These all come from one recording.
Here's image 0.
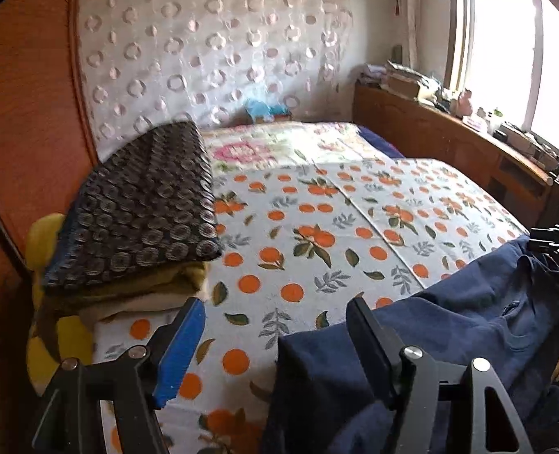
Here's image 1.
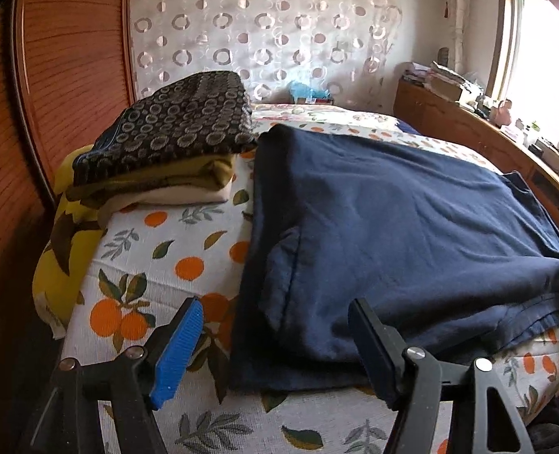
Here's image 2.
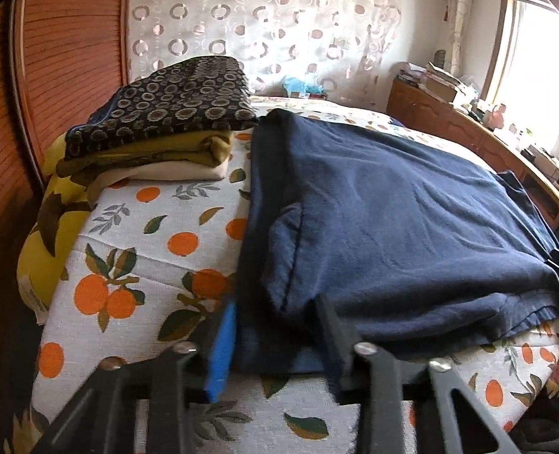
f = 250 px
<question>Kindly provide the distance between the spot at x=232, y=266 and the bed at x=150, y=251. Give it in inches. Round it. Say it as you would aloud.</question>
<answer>two inches</answer>
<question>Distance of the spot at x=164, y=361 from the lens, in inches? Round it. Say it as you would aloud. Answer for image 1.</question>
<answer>three inches</answer>
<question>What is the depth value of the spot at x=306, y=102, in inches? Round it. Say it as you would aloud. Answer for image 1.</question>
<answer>sixty-three inches</answer>
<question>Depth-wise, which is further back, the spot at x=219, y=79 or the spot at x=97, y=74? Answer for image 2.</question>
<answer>the spot at x=97, y=74</answer>
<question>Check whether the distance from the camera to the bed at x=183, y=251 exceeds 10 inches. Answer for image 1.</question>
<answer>no</answer>
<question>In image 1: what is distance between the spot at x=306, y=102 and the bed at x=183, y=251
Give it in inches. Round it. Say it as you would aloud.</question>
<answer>sixty-eight inches</answer>
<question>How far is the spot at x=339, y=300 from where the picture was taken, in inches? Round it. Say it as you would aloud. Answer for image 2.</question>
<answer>four inches</answer>
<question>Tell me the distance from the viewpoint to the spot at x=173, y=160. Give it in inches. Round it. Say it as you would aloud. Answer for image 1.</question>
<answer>seven inches</answer>
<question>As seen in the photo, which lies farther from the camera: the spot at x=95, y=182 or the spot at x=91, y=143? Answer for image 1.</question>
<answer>the spot at x=91, y=143</answer>
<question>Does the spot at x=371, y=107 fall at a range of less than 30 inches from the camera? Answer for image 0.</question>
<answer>no</answer>
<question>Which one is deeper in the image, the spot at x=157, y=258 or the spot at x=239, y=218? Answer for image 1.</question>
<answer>the spot at x=239, y=218</answer>
